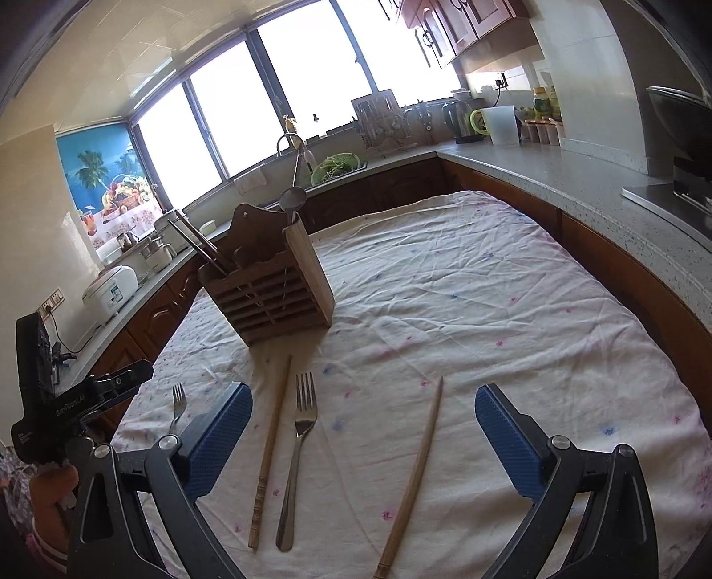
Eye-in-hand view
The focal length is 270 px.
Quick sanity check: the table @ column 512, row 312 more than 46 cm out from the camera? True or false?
false
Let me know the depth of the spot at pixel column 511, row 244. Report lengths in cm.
~35.4 cm
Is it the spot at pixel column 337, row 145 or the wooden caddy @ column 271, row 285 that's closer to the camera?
the wooden caddy @ column 271, row 285
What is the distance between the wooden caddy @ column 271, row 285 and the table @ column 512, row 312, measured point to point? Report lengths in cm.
~28.2 cm
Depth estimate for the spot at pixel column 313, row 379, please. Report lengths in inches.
~11.4 in
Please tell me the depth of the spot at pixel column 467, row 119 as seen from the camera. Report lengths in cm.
~103.4 cm
